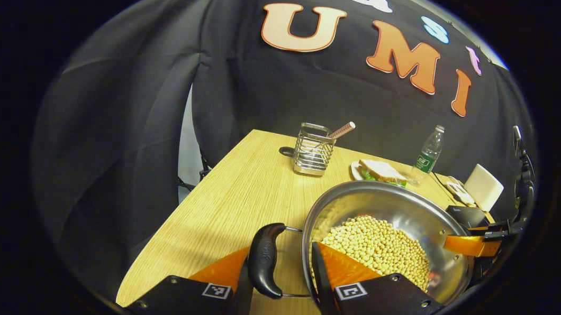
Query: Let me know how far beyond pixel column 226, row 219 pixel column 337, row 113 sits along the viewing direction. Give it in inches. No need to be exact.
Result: 16
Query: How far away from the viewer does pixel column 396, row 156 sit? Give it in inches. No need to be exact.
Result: 26
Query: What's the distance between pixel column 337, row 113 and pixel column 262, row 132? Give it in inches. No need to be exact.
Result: 12
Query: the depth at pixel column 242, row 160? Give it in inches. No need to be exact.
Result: 14
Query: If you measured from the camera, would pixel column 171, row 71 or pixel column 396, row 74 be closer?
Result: pixel column 171, row 71
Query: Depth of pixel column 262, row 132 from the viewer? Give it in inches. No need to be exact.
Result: 23
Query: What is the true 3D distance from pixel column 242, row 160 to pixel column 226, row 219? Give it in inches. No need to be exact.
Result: 7
